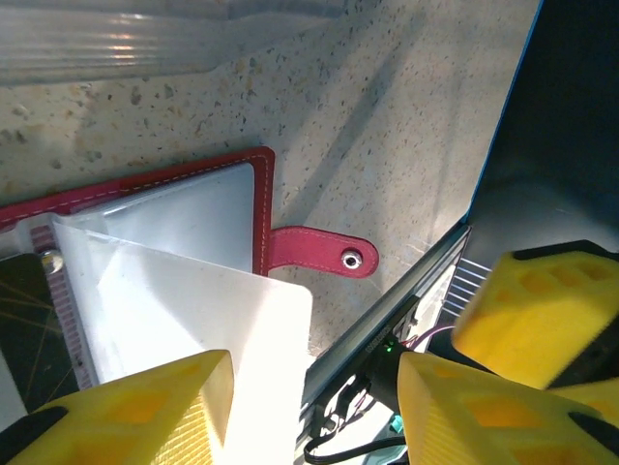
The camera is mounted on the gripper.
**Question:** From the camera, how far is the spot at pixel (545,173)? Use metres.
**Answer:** 0.511 metres or so.

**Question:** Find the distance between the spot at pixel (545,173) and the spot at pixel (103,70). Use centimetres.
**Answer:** Best guess: 56.5 centimetres.

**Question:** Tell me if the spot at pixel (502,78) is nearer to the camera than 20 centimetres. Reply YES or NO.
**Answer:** NO

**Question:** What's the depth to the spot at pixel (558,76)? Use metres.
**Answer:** Its depth is about 0.465 metres.

